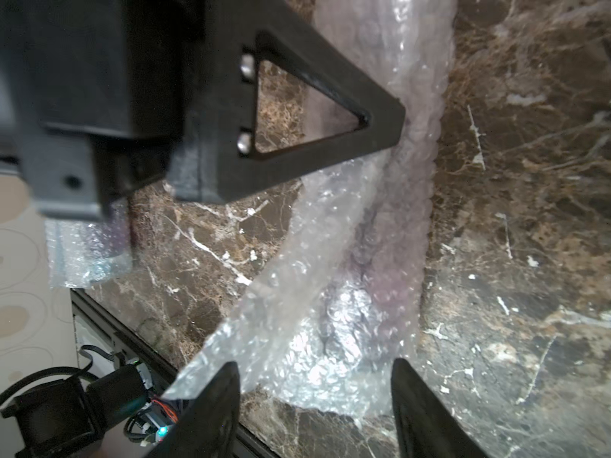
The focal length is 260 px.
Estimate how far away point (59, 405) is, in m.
0.30
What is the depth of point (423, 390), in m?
0.08
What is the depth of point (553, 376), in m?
0.14
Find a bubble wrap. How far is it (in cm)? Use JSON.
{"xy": [88, 249], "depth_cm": 32.5}
